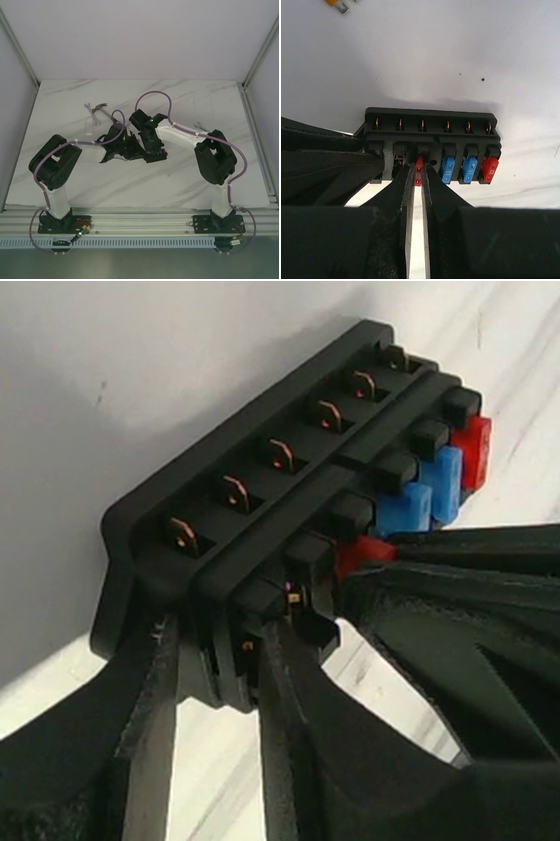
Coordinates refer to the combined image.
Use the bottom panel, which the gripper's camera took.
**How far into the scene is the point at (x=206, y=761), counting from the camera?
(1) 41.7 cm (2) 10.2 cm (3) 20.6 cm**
(3)

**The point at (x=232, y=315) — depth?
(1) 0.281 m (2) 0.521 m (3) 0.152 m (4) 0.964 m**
(3)

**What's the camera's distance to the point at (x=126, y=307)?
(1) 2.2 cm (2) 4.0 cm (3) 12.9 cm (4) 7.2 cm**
(3)

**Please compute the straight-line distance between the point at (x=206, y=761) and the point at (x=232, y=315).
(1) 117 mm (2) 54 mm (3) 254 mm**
(1)

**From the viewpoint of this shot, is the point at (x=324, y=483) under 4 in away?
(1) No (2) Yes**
(1)

